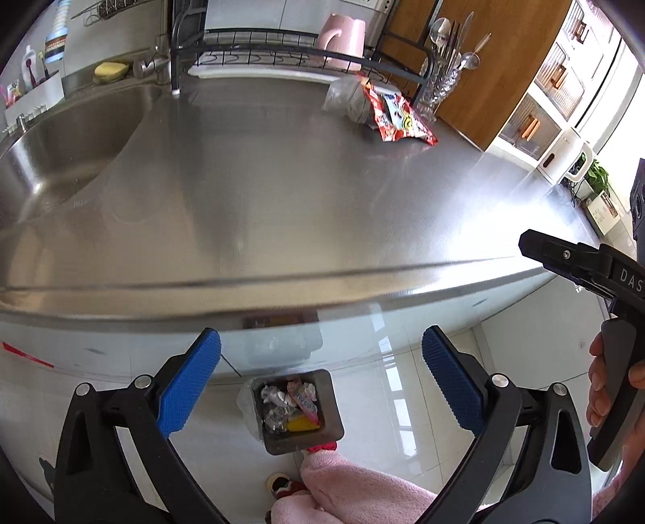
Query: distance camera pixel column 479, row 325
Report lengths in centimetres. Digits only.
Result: 109.2
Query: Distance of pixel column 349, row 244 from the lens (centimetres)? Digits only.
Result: 17.9
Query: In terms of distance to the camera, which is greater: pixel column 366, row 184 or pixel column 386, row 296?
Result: pixel column 366, row 184
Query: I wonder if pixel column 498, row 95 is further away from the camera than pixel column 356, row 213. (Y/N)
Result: Y
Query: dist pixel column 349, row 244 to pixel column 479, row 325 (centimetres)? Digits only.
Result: 127.1
